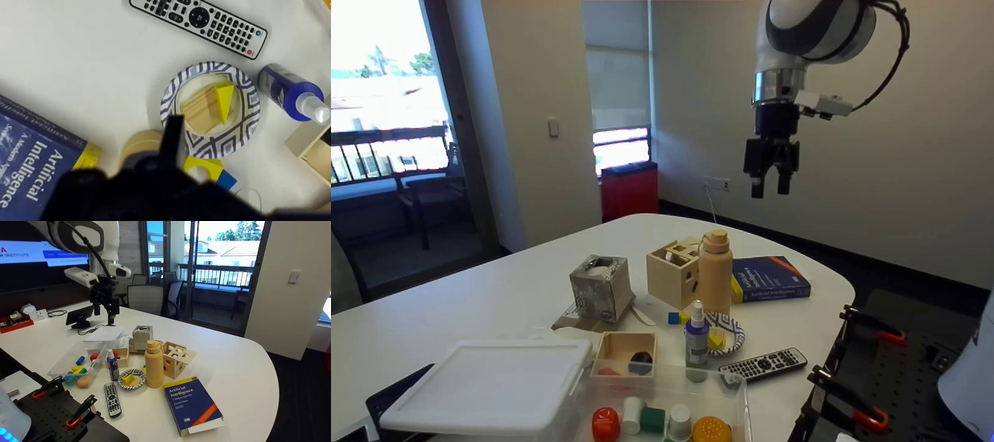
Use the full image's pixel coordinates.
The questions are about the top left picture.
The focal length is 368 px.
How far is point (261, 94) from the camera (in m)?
0.601
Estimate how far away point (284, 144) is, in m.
0.631
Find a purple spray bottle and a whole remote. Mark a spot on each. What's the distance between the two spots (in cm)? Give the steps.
Purple spray bottle: pixel (288, 91), depth ~ 46.7 cm
Whole remote: pixel (199, 16), depth ~ 54.0 cm
Gap in the image plane ~ 15.9 cm
Depth gap = 54.0 - 46.7 = 7.3 cm
Distance = sqrt(gap in the image plane**2 + depth gap**2) = sqrt(15.9**2 + 7.3**2) = 17.5 cm
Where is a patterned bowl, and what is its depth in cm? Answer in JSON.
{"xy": [210, 67], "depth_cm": 54.6}
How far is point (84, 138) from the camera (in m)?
0.562
